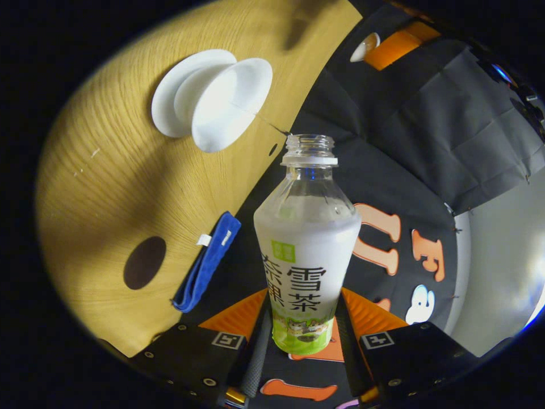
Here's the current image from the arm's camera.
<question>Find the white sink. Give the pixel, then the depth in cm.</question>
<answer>There isn't a white sink in this view.</answer>
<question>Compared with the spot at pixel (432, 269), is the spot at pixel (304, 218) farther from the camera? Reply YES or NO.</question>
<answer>NO.</answer>
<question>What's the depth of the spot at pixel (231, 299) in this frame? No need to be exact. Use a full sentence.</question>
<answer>The distance between the lens and the spot at pixel (231, 299) is 38 centimeters.</answer>
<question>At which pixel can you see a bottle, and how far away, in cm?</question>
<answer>(306, 244), 7 centimeters</answer>
